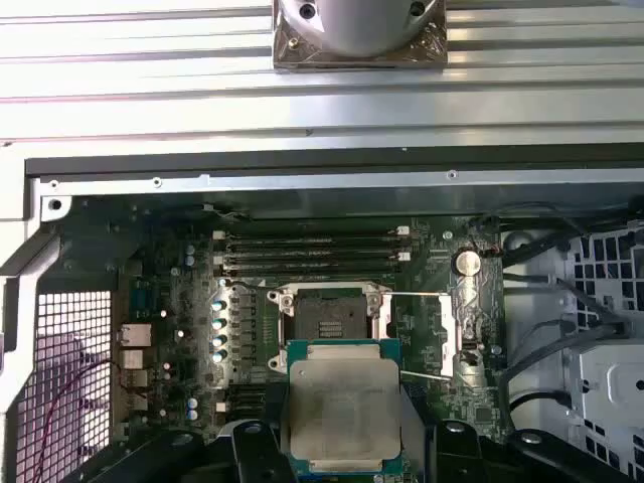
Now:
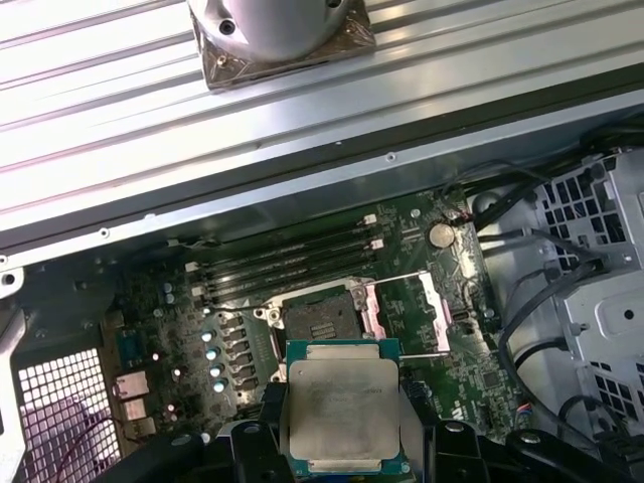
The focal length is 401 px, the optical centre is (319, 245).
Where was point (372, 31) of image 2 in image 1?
[447, 48]
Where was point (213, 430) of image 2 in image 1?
[202, 398]
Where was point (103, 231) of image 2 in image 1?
[156, 180]
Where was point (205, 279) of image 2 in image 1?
[229, 250]
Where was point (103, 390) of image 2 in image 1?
[107, 333]
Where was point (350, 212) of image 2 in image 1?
[384, 219]
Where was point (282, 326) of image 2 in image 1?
[292, 314]
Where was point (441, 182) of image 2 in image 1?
[480, 211]
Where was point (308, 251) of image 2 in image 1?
[334, 247]
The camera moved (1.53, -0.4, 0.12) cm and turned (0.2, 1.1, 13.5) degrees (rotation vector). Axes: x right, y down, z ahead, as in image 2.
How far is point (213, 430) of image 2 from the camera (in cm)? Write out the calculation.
In image 1: (202, 398)
Lens distortion: small
Without the rotation = (202, 398) rotated by (-0.2, -1.1, -13.5) degrees = (233, 425)
Parallax in x = 233 - 213 = 20 px
Pixels from centre = 233 - 319 = -86 px
Depth = (focal length · move right - pixels from centre · move ahead) / parallax = (401 · 1.53 - (-86) · 0.12) / 20 = (613.53 - (-10.32)) / 20 = 623.85 / 20 = 31.2 cm
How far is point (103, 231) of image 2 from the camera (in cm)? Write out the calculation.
In image 1: (156, 180)
Lens distortion: small
Without the rotation = (156, 180) rotated by (-0.2, -1.1, -13.5) degrees = (136, 222)
Parallax in x = 136 - 103 = 33 px
Pixels from centre = 136 - 319 = -183 px
Depth = (focal length · move right - pixels from centre · move ahead) / parallax = (401 · 1.53 - (-183) · 0.12) / 33 = (613.53 - (-21.96)) / 33 = 635.49 / 33 = 19.3 cm
